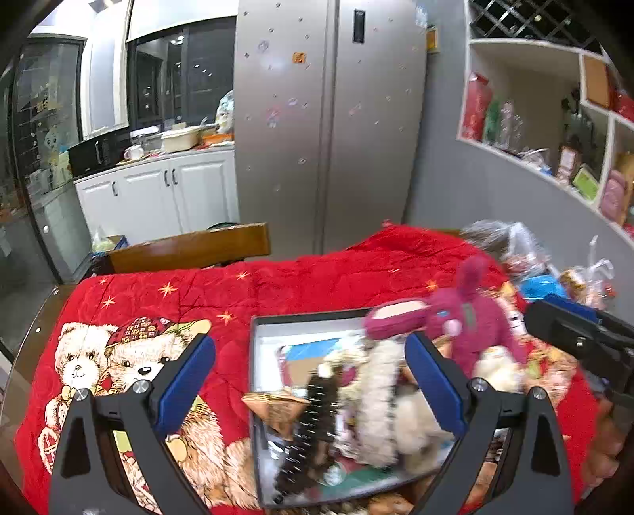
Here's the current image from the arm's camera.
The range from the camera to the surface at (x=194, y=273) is 0.389m.
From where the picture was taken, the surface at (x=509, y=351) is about 0.201m away.
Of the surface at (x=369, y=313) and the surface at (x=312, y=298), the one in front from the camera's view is the surface at (x=369, y=313).
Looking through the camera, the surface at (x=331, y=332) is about 0.299m away.
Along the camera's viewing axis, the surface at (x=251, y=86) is 0.796m out.
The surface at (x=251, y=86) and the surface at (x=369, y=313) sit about 1.010m from each other.
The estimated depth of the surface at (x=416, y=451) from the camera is 0.156m.
